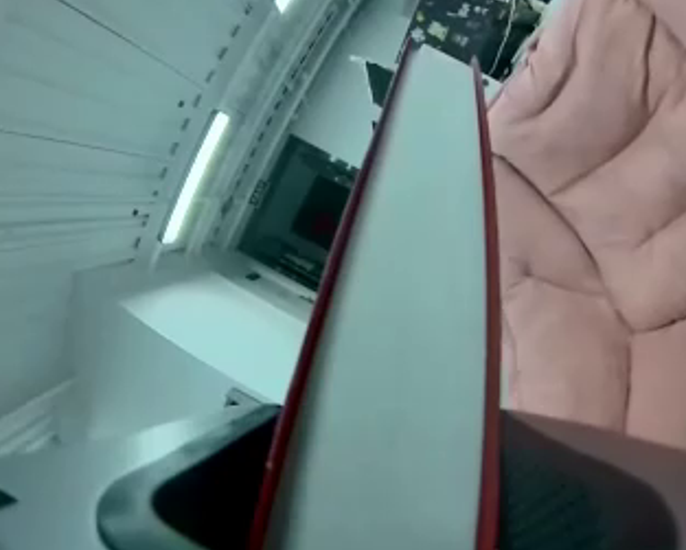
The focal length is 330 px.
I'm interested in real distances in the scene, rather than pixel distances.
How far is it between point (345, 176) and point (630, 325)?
4.148 m

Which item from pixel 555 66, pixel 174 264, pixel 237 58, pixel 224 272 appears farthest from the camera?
pixel 224 272

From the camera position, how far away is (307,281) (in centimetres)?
456.9

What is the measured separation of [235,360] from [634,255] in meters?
2.492

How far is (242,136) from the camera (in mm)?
3418

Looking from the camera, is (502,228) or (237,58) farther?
(237,58)

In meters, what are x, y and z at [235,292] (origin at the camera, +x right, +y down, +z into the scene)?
(-1.146, 0.195, 3.502)

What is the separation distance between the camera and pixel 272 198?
4461 millimetres

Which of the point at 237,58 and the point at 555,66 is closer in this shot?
the point at 555,66

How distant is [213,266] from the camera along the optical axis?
3804 millimetres

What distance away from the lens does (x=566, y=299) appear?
1.592 ft

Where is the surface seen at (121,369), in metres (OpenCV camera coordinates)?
(-1.713, 0.744, 2.331)

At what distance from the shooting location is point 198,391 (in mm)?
2268

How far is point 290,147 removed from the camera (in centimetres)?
433.8

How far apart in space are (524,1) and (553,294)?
1.068 metres

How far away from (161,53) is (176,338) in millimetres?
2043

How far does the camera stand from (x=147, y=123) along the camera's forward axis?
2.237 m
